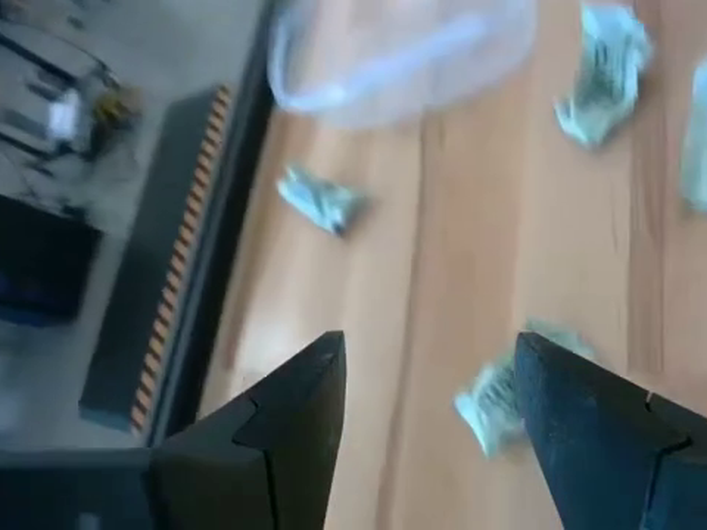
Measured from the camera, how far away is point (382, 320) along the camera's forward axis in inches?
9.02

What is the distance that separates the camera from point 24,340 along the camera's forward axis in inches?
99.53

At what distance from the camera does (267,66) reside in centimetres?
34.1

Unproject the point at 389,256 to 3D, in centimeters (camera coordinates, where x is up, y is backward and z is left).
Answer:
(0.4, -23.9, -1.8)

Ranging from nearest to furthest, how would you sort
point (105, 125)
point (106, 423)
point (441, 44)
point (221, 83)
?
point (441, 44) < point (106, 423) < point (221, 83) < point (105, 125)

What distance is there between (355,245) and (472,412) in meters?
0.108

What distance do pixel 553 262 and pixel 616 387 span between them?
122 mm

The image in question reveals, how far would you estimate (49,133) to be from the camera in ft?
9.340

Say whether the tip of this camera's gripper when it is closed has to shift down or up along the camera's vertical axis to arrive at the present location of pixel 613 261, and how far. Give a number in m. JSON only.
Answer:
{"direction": "up", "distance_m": 0.022}

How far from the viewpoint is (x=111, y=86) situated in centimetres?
288.8

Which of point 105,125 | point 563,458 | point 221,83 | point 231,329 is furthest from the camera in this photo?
point 105,125

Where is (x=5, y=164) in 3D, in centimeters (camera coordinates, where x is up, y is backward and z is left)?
(59.4, -295.2, 204.6)

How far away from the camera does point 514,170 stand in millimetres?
211

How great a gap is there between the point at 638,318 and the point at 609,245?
0.030m

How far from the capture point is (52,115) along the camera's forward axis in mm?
2899

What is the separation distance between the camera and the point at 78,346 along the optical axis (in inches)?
85.56

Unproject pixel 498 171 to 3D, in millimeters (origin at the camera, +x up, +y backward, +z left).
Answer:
(43, -215, -67)

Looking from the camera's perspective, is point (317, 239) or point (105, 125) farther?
point (105, 125)

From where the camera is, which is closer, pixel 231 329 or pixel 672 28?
pixel 672 28

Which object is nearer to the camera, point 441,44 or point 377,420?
point 377,420

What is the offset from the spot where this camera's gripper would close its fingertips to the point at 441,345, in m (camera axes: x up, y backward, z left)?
(-0.015, -0.098, -0.020)

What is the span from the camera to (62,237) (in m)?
2.306

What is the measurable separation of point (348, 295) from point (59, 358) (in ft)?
7.986

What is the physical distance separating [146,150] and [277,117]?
2370 millimetres

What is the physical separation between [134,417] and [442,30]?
72.71 inches

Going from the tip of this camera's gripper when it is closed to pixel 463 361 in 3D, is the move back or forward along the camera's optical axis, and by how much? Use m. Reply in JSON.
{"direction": "forward", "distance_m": 0.089}

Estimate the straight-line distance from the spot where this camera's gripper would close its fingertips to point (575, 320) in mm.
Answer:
94
